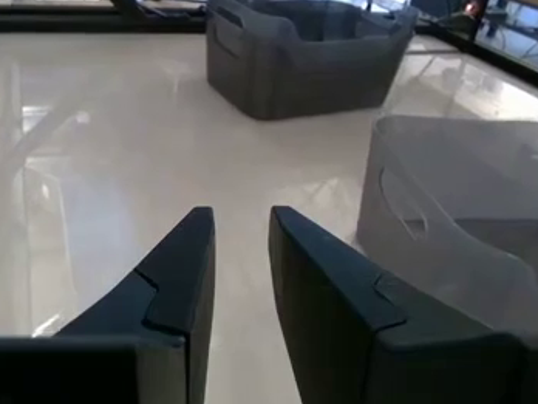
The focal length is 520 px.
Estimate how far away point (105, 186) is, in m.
0.371
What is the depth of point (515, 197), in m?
0.362
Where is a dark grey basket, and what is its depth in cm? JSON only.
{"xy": [306, 53], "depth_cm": 45.8}
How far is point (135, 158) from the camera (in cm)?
40.6
